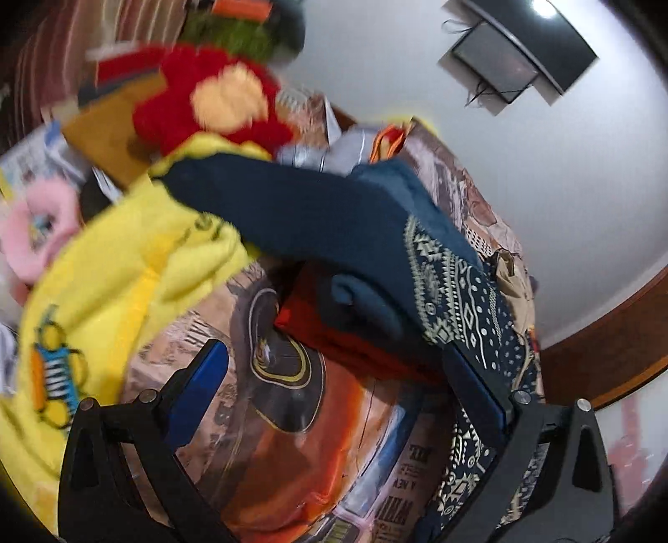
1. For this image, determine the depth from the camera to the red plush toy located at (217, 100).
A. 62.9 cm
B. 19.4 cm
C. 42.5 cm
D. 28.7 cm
D
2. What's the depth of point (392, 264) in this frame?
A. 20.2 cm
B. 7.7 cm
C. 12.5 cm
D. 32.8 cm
A
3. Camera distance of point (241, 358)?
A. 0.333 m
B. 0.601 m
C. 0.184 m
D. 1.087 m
C
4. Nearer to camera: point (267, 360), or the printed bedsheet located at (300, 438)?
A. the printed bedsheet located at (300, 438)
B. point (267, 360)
A
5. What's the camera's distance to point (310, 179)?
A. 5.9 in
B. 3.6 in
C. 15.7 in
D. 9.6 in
D
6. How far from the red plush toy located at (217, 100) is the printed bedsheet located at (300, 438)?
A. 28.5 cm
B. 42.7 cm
B
